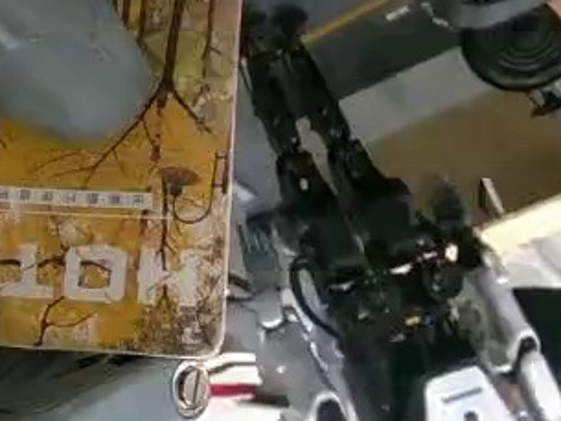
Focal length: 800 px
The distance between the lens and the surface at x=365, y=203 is 2.08 m.
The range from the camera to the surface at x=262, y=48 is 2.19 m.
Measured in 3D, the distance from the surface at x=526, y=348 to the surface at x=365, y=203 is 0.53 m.
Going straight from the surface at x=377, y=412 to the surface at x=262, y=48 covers 0.99 m.
